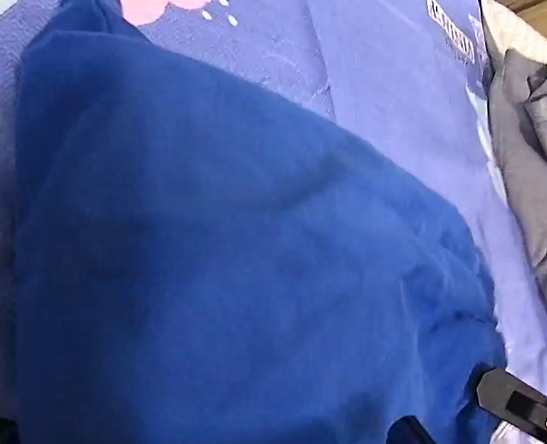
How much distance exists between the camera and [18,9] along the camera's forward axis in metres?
0.131

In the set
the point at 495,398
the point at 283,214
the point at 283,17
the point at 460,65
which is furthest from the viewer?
the point at 460,65

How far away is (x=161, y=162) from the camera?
10.2cm

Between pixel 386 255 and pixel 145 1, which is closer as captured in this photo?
pixel 386 255

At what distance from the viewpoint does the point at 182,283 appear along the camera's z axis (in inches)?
3.73

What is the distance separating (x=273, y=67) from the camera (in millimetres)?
225

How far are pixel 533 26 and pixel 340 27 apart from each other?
0.919 metres

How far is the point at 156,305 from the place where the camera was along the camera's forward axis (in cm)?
9.1

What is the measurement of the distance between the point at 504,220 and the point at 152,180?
53.3 cm

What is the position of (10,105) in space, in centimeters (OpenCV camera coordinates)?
(-7.8, -3.9, 12.1)

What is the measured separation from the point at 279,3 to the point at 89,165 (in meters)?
0.196

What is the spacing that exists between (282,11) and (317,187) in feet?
0.548

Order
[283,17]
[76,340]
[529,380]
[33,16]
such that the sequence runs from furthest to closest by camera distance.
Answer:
1. [529,380]
2. [283,17]
3. [33,16]
4. [76,340]

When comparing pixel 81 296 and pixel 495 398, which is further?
pixel 495 398

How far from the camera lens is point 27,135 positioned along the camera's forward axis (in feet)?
0.353

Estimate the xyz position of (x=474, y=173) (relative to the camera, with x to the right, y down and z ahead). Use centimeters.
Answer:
(21.4, -5.6, 45.5)

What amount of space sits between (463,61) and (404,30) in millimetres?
229

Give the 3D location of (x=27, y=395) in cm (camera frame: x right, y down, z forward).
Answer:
(-5.4, 3.7, 8.5)

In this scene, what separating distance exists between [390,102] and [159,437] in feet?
0.960

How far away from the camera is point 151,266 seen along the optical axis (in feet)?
0.306

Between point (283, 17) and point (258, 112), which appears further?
point (283, 17)

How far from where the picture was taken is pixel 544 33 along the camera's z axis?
901mm

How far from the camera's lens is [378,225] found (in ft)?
0.462
